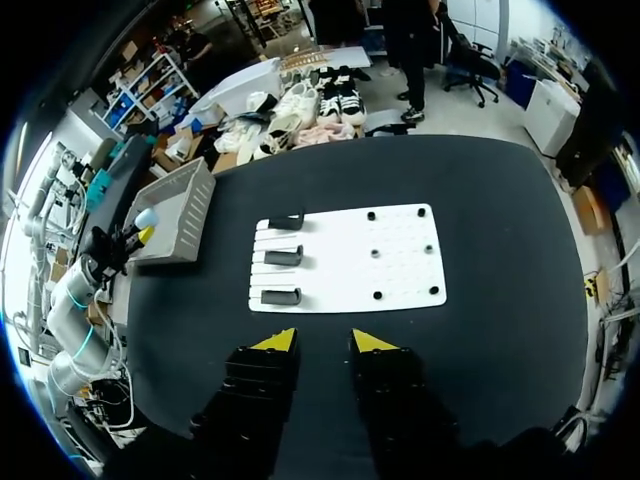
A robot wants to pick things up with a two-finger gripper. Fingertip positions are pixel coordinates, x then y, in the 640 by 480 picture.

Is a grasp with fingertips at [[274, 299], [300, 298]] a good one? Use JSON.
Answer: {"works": false, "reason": "too_narrow"}

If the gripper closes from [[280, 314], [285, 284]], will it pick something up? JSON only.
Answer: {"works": true}

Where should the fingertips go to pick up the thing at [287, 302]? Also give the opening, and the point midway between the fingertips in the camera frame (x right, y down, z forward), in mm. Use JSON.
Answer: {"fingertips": [[284, 312], [285, 285]], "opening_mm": 41, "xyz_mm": [-58, 71, 302]}

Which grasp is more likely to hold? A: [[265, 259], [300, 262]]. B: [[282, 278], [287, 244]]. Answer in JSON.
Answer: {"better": "B", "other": "finger_hits_object"}

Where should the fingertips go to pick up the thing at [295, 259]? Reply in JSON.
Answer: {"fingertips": [[288, 248], [288, 273]]}

